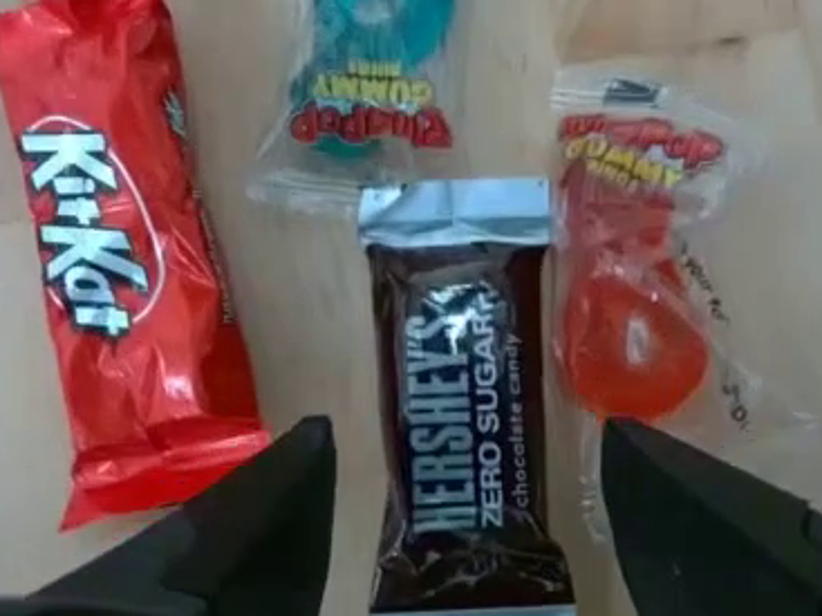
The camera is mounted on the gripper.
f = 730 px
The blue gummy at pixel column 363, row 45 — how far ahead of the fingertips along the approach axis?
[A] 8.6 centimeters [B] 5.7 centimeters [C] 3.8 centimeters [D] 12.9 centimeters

C

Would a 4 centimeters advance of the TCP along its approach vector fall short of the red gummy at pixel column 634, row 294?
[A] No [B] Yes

A

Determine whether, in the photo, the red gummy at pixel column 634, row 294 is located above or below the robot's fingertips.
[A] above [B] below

A

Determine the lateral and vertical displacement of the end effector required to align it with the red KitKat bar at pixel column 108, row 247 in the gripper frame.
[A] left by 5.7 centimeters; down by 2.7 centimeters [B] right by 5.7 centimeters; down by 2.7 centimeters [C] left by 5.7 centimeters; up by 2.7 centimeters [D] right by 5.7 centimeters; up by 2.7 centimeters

C

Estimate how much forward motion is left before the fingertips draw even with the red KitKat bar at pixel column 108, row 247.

1.4 centimeters

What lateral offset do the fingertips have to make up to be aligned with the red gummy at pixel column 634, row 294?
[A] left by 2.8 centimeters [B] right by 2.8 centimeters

B

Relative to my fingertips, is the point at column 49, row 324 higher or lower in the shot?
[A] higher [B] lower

A

